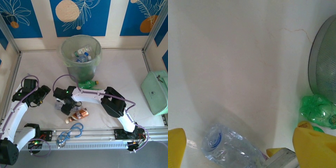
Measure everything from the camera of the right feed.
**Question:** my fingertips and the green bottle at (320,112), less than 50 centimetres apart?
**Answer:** yes

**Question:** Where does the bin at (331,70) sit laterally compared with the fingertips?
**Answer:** 17.9 centimetres right

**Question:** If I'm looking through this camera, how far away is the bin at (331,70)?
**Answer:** 26.2 centimetres

